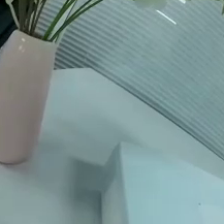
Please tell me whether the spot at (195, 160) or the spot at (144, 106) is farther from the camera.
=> spot at (144, 106)
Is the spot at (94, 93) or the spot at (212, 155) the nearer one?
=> spot at (94, 93)
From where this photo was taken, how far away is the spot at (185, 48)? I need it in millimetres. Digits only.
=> 635
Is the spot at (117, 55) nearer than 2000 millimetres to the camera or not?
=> yes
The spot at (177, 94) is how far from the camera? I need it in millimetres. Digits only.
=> 688
